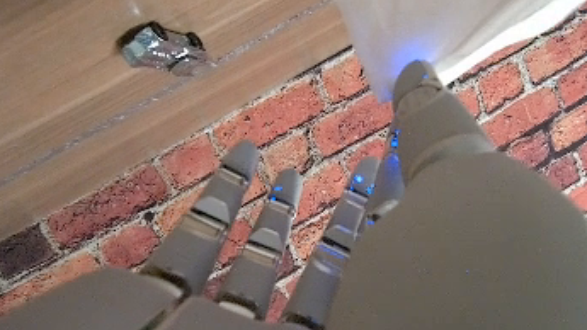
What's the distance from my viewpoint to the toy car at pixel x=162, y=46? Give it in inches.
Looks like 11 inches.

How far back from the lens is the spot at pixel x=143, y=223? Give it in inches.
About 26 inches.

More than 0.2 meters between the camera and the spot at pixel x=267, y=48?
yes

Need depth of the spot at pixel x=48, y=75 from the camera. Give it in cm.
Around 26 centimeters.

